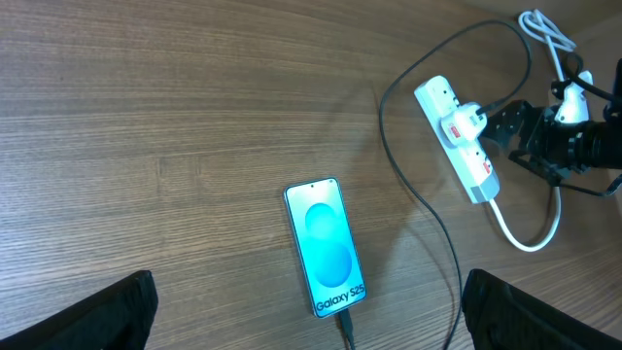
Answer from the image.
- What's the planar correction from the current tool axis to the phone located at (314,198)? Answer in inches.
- The sideways and vertical offset from the gripper's axis to the phone located at (314,198) is 0.1in to the right and 4.3in down.
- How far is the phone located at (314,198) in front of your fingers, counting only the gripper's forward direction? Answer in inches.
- The phone located at (314,198) is 9.5in ahead.
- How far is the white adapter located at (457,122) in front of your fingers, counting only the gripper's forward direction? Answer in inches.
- The white adapter located at (457,122) is 14.1in ahead.
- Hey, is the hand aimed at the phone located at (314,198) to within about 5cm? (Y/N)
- N
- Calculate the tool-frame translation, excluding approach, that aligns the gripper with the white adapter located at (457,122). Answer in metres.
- The gripper should go 0.204m to the right and 0.054m down.
